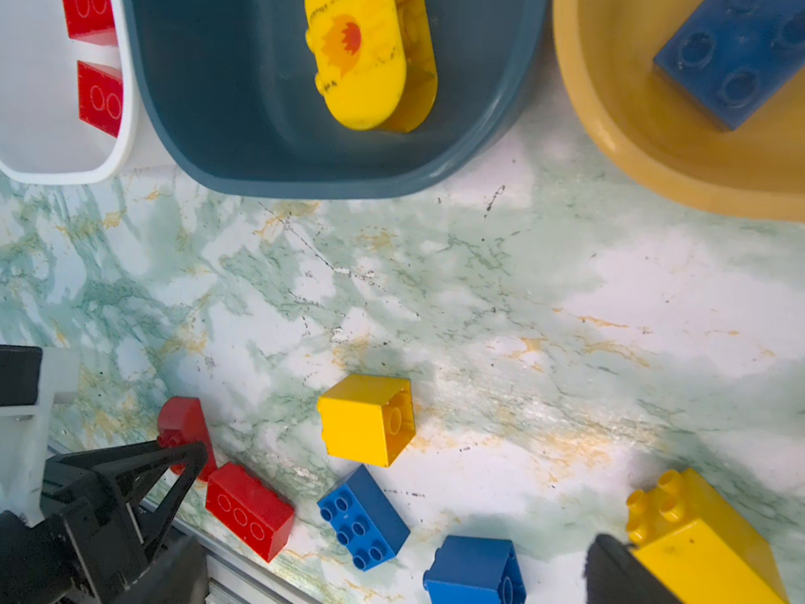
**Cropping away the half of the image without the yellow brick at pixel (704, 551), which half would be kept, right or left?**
Right.

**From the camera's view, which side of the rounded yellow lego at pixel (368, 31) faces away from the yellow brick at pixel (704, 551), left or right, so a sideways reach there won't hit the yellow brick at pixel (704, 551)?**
Left.

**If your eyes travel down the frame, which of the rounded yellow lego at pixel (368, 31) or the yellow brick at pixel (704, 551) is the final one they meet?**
The yellow brick.

